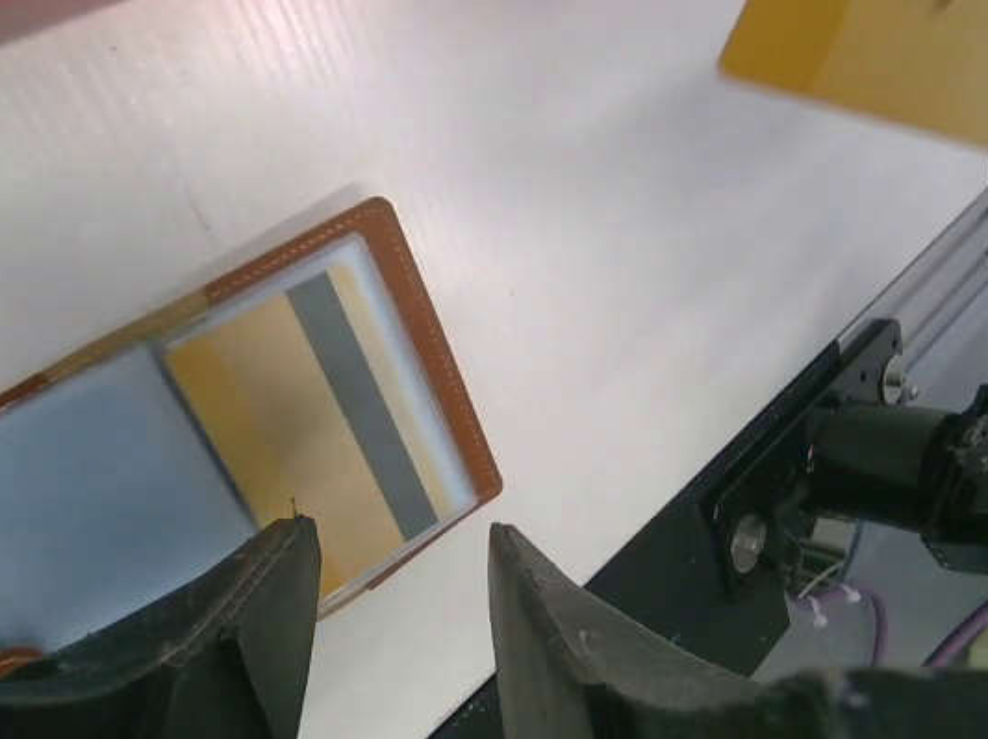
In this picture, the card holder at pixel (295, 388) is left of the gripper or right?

The answer is left.

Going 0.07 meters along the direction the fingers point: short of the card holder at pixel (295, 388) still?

no

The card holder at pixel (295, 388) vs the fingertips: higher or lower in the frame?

The card holder at pixel (295, 388) is higher in the frame.

